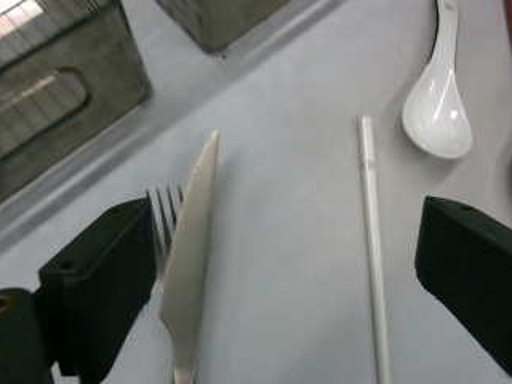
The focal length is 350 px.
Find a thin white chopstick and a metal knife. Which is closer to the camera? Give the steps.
Thin white chopstick: at (368, 164), depth ≈ 21.2 cm
Metal knife: at (188, 264), depth ≈ 17.2 cm
Compare the depths: 17.2 < 21.2
Answer: metal knife
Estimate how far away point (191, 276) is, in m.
0.17
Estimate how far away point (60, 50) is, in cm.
13.8
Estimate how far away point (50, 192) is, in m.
0.20
